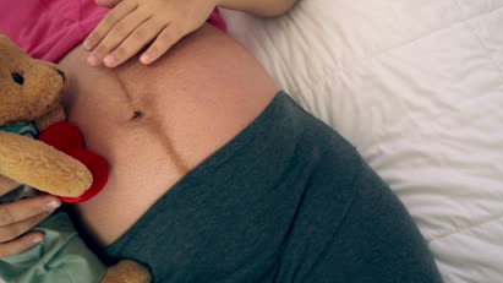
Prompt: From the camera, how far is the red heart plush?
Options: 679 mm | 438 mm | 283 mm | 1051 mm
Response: 679 mm

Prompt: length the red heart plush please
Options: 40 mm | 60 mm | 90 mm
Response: 90 mm

